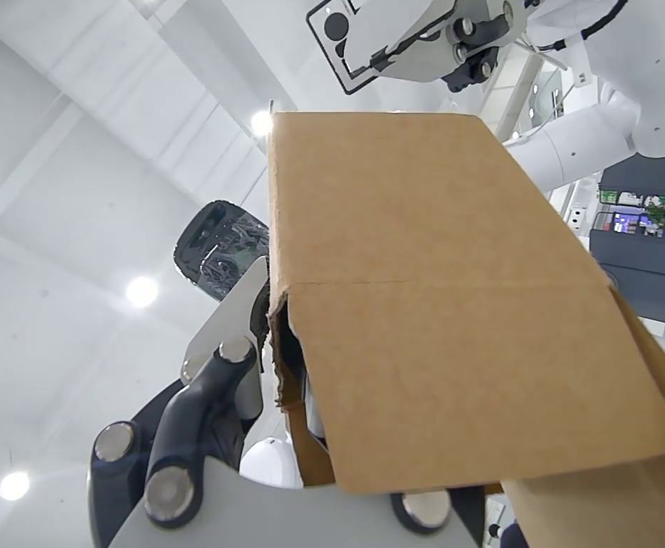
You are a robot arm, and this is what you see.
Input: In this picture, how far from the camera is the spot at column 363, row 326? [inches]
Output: 3.0
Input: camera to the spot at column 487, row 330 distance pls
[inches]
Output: 3.1
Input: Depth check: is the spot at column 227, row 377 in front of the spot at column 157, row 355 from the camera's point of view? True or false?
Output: true
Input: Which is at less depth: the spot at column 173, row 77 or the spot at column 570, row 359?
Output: spot at column 570, row 359
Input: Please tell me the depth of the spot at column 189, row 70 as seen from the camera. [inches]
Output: 125.0
